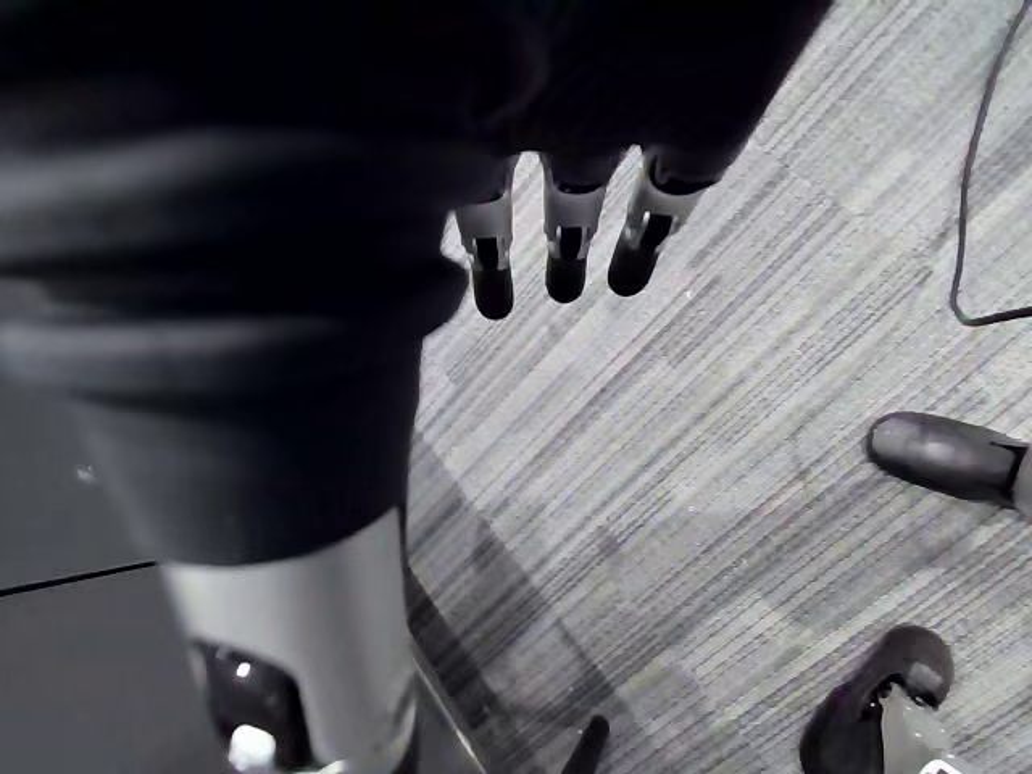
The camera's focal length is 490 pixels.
**How broad is the dark shoe? Reply in plain English.**
About 7.4 centimeters across.

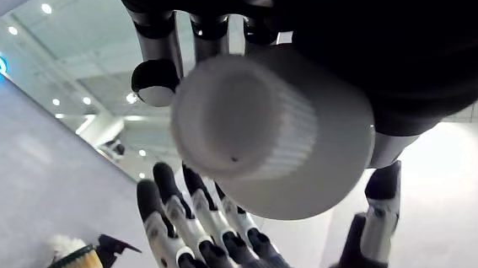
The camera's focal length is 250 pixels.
**How broad is the white ribbed cap? Reply in plain English.**
About 3.9 centimeters across.

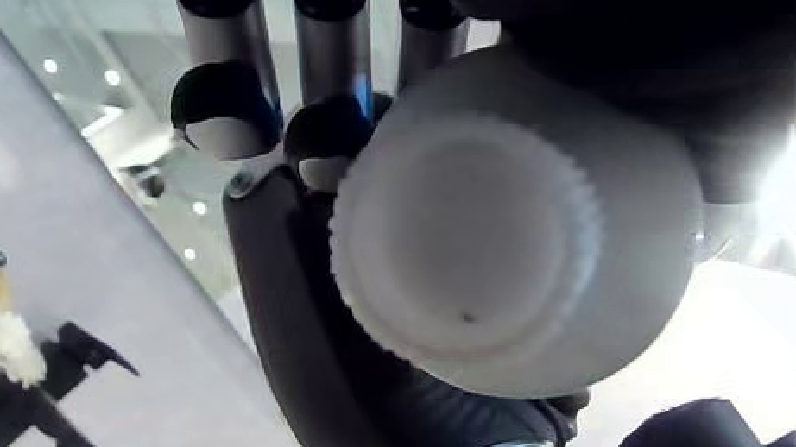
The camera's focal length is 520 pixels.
**How broad is the white cap? Reply in plain English.**
About 4.0 centimeters across.

